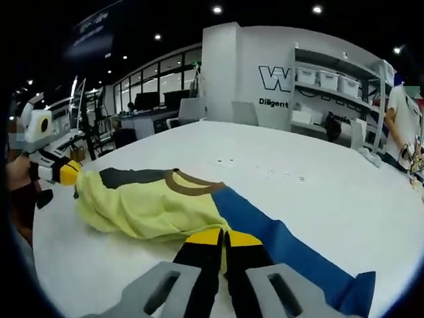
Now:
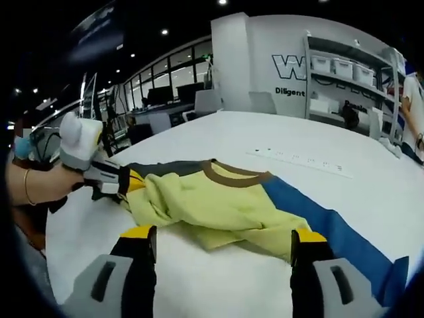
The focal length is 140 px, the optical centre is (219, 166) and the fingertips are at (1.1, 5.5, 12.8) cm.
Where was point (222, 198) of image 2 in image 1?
[174, 204]
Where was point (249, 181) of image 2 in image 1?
[201, 191]
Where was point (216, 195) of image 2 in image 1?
[170, 201]
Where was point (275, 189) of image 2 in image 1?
[222, 198]
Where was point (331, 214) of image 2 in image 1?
[276, 225]
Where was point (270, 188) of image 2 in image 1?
[218, 197]
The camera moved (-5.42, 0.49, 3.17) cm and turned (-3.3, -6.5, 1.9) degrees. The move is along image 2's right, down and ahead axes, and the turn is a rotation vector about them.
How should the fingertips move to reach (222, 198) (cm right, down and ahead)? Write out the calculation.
In image 1: (174, 204)
Lens distortion: too large to triangulate
Depth by eye: about 20.9 cm
Right of the camera = (x - centre x) * depth / focal length = (222 - 219) * 20.9 / 140 = 0.4 cm
Down from the camera = (y - centre y) * depth / focal length = (198 - 166) * 20.9 / 140 = 4.8 cm
Offset = (right, down, depth) - fingertips = (0.4, 4.8, 20.9) - (1.1, 5.5, 12.8) = (-0.7, -0.7, 8.1) cm
Is that point where the fingertips would close? no
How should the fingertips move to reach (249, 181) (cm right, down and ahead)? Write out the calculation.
In image 1: (201, 191)
Lens distortion: small
With the camera's turn undone = (201, 191) rotated by (3.3, 6.5, -1.9) degrees = (218, 183)
Parallax in x = 218 - 249 = -31 px
Pixels from centre = 218 - 219 = -1 px
Depth = (focal length * move right - pixels from centre * move ahead) / parallax = (140 * (-5.42) - (-1) * 3.17) / (-31) = (-758.8 - (-3.17)) / (-31) = -755.63 / (-31) = 24.4 cm
Right of the camera: about 5.3 cm
Down from the camera: about 2.8 cm
Offset = (right, down, depth) - fingertips = (5.3, 2.8, 24.4) - (1.1, 5.5, 12.8) = (4.2, -2.7, 11.6) cm
Is that point where the fingertips would close? no
